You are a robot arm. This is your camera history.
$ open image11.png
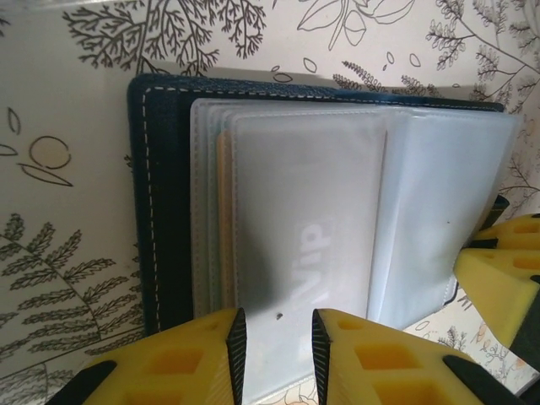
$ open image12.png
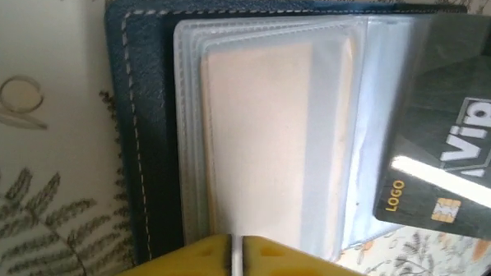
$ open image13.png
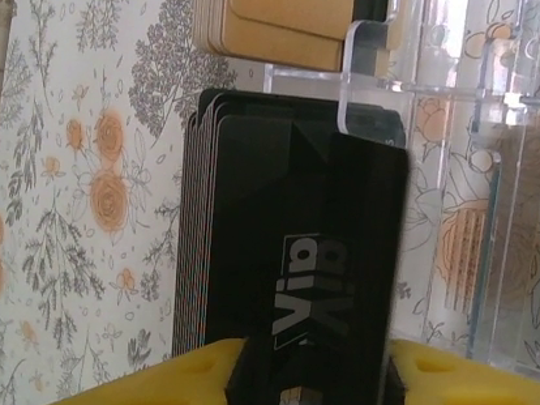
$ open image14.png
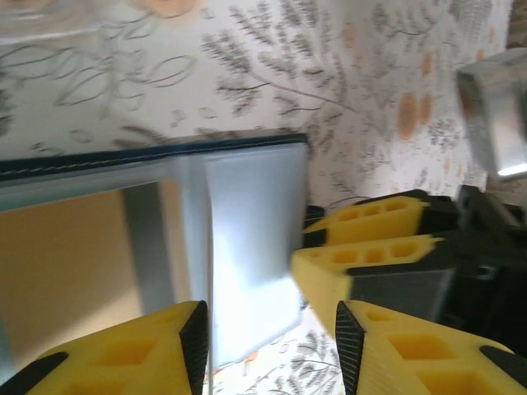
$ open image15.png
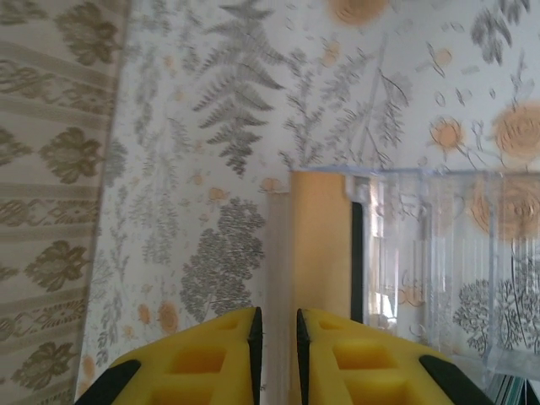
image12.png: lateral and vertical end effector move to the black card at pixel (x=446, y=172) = 83 mm right; 3 mm up
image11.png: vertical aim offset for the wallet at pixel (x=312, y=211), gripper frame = 26 mm up
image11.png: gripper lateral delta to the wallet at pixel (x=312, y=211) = 10 mm right
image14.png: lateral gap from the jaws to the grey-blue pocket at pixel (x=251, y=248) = 9 mm left
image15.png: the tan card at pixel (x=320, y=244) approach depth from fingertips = 39 mm
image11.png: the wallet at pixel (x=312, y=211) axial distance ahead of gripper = 18 mm
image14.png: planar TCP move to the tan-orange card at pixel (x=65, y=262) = 61 mm left; 14 mm up
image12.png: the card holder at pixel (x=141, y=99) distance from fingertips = 52 mm
